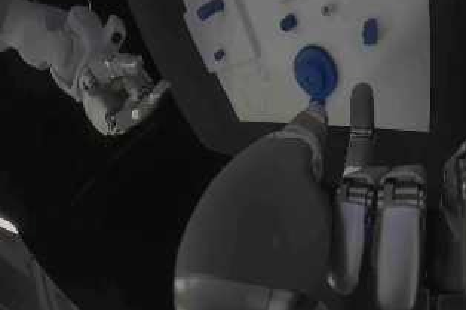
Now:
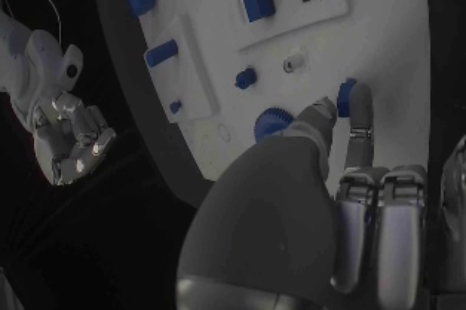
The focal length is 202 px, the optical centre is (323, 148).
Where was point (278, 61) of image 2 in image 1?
[316, 7]
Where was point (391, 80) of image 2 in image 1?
[401, 19]
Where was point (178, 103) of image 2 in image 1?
[222, 51]
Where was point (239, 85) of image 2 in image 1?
[283, 28]
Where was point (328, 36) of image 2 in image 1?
out of view
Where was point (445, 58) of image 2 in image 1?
[441, 2]
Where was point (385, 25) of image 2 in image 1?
out of view
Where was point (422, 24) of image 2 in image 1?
out of view
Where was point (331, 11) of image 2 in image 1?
out of view
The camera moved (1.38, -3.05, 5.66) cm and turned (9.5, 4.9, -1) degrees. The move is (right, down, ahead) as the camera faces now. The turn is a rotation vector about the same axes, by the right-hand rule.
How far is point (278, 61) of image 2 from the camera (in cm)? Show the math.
Match in image 1: (316, 7)
Lens distortion: too large to triangulate
Depth ≈ 16.6 cm
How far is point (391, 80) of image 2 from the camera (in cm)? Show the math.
Match in image 1: (401, 19)
Lens distortion: too large to triangulate
Depth ≈ 13.6 cm
